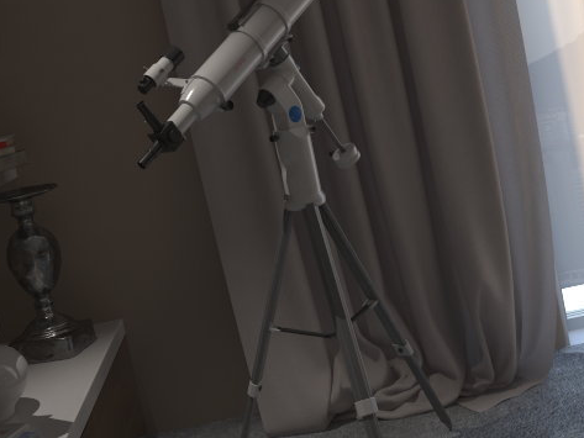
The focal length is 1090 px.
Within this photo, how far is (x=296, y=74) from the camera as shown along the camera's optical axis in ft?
8.68

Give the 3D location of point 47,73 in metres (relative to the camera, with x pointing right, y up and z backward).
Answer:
(-0.75, 0.45, -3.33)

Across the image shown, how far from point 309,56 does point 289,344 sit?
86 centimetres

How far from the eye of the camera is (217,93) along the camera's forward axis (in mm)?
2471

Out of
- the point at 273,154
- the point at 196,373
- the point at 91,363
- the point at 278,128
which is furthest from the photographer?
the point at 196,373

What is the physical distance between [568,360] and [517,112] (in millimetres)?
792

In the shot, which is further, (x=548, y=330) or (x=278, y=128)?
(x=548, y=330)

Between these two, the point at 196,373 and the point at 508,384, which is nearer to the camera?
the point at 508,384

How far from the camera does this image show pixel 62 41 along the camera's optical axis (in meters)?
3.31

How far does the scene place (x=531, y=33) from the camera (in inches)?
130

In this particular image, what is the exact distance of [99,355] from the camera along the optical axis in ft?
10.1

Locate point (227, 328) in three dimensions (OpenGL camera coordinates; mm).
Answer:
(-202, -343, -3479)

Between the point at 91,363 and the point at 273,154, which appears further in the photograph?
the point at 273,154

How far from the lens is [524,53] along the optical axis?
324cm

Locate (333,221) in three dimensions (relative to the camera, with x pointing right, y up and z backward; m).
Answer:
(0.11, 0.00, -2.73)

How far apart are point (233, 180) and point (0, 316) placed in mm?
861

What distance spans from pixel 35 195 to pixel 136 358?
69 cm

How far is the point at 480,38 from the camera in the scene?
10.6 feet

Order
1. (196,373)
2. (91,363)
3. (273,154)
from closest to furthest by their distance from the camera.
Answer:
(91,363) → (273,154) → (196,373)

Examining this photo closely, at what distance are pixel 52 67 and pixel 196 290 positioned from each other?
0.83m

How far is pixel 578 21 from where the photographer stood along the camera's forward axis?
3.26m

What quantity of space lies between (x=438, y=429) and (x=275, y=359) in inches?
20.7

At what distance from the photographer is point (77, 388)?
2813 mm
